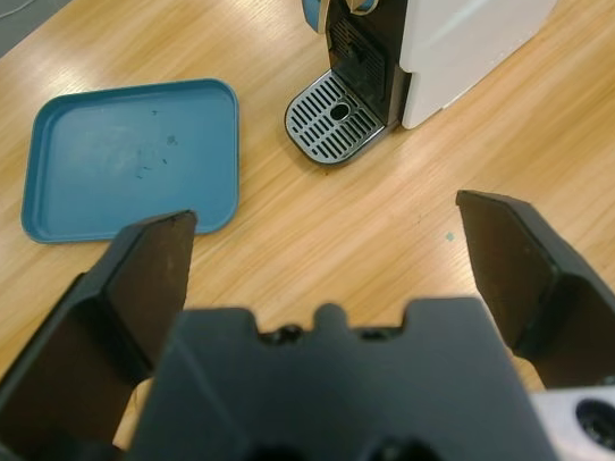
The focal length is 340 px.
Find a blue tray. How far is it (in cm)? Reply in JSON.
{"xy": [134, 161], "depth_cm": 36.5}
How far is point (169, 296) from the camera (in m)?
0.097
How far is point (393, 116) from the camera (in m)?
0.305
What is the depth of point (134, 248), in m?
0.083
